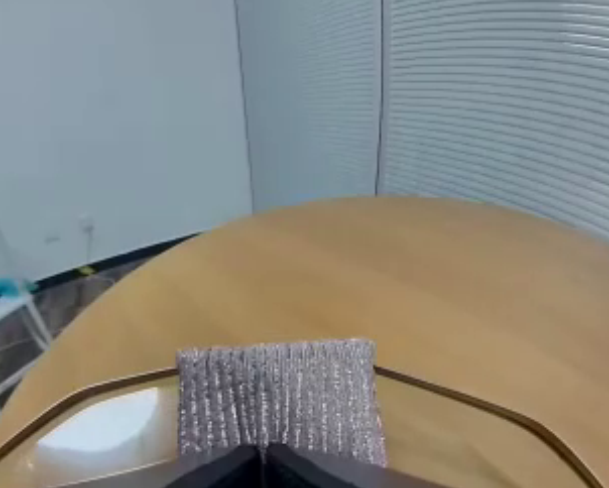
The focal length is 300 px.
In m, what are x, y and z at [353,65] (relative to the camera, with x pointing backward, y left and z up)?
(-1.033, -0.181, 0.626)

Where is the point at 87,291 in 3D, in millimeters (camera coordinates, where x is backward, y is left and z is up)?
(-1574, 1327, -253)

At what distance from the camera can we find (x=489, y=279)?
35.5 cm

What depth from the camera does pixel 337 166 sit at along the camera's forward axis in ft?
4.086

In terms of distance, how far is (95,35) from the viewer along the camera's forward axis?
135.8 centimetres

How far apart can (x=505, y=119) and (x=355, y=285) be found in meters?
0.652

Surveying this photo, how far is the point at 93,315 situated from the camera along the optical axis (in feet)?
0.894

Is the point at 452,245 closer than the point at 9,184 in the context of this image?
Yes

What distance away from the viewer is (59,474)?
0.119 meters

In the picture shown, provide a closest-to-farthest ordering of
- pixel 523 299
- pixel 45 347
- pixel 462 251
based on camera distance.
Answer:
pixel 523 299 < pixel 462 251 < pixel 45 347

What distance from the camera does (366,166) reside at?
1.111m

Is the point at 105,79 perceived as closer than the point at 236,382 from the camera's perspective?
No

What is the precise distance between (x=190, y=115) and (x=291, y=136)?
715 millimetres

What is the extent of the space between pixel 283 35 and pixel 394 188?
0.905 meters

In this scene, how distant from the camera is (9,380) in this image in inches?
34.30

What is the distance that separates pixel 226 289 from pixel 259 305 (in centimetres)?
5.0

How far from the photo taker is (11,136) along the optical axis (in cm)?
128.6

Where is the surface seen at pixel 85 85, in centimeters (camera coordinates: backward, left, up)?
(-142.1, 119.2, 95.7)

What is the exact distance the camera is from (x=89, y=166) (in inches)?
61.53

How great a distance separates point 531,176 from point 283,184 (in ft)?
3.903

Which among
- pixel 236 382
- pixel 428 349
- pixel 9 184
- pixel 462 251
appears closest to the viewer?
pixel 236 382

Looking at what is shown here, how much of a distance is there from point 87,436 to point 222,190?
1.936 meters
